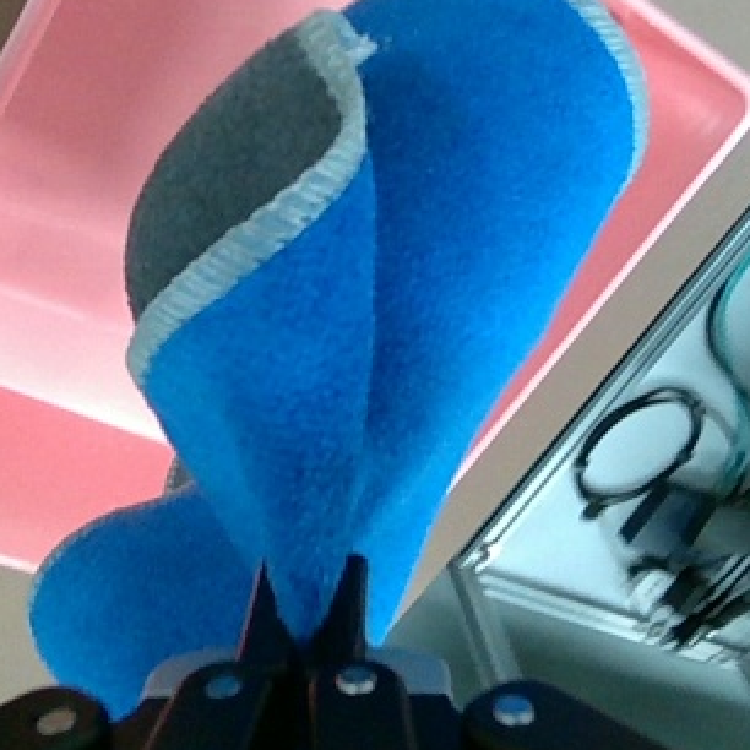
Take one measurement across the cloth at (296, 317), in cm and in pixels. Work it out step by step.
True size: about 6.6 cm
Opposite edges: (130, 228), (484, 418)
Apparent size = sqrt((484 - 130)^2 + (418 - 228)^2) = 402 px
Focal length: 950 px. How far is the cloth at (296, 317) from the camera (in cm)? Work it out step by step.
Depth = focal length * true size / apparent size = 950 * 6.6 / 402 = 15.6 cm
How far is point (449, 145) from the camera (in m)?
0.157
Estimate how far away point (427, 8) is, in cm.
17.2
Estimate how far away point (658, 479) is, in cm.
157.9
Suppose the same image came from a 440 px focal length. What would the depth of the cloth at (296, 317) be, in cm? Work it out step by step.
Depth = focal length * true size / apparent size = 440 * 6.6 / 402 = 7.2 cm
